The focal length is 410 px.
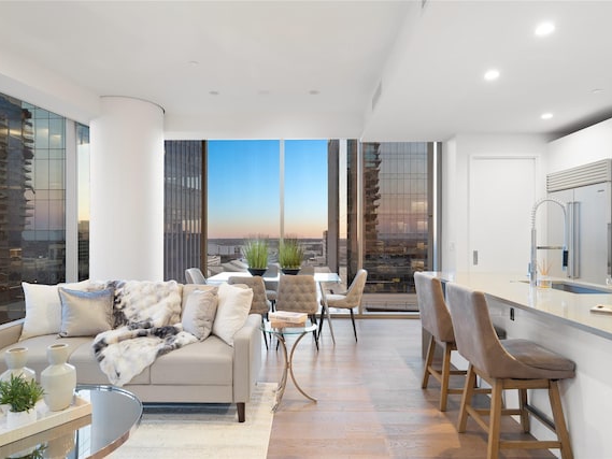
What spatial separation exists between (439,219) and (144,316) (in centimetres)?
432

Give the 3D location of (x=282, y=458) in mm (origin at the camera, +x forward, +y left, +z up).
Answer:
(2310, 132, -1280)

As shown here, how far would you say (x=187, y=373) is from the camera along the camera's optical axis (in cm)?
273

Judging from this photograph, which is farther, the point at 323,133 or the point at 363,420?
the point at 323,133

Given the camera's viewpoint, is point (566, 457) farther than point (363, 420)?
No

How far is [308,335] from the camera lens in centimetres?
510

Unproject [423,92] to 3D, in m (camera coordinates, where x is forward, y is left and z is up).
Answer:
(3.68, -1.04, 1.21)

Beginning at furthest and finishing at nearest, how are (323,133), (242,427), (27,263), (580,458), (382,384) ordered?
(323,133) → (27,263) → (382,384) → (242,427) → (580,458)

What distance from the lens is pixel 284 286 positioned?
454 cm

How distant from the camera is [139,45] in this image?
11.8 feet

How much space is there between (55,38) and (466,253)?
15.9 feet

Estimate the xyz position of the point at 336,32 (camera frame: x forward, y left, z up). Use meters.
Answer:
(3.33, -0.24, 1.58)

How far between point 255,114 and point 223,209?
1565 mm

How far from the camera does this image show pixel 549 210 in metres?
5.04

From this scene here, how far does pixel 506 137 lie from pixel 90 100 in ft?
16.3

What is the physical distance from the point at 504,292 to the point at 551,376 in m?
0.64

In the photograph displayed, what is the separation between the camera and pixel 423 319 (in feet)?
11.0

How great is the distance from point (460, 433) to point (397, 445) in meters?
0.44

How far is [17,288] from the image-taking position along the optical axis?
461 centimetres

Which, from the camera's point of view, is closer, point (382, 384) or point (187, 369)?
point (187, 369)

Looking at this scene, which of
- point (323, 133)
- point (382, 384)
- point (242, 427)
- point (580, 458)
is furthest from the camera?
point (323, 133)

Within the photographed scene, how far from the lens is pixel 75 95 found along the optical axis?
14.7ft

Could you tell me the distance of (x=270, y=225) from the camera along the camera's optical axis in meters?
6.32
